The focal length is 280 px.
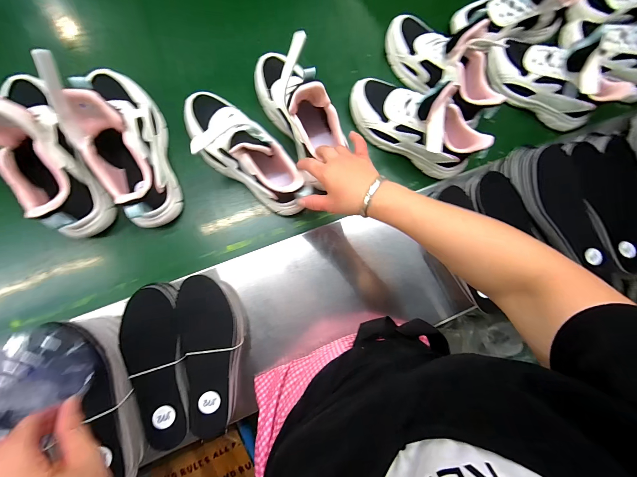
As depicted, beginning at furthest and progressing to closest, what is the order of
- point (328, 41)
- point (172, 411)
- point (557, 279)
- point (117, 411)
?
point (328, 41) → point (172, 411) → point (117, 411) → point (557, 279)

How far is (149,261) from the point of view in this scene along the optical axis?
47.5 centimetres

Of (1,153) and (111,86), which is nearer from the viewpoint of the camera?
(1,153)

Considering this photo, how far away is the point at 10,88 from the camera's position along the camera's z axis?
1.295 ft

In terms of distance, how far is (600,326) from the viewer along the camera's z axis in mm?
187

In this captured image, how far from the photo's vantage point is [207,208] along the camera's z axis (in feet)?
1.606

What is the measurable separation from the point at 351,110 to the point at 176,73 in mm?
312

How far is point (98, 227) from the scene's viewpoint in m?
0.421

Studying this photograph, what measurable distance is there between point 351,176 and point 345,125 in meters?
0.239

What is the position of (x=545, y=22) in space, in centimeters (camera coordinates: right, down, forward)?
(44.6, -42.4, 54.0)

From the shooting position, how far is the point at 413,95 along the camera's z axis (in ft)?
1.510

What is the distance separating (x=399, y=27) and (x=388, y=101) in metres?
0.156

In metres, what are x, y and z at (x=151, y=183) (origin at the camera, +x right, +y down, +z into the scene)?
(-0.233, -0.076, 0.385)

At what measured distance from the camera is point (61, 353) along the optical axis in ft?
0.905

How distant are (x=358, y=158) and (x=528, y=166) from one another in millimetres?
334

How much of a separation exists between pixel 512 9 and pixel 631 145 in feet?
1.141

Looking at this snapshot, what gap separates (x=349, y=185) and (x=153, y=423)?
0.402 m

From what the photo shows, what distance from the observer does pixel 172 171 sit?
45.8 cm

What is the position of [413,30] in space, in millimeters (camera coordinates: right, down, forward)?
(173, -378, 499)

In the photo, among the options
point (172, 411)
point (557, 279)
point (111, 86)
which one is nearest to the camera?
point (557, 279)

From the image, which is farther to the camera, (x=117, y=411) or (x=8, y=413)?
(x=117, y=411)

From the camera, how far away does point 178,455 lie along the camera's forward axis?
53.6cm

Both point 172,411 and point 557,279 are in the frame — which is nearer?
point 557,279
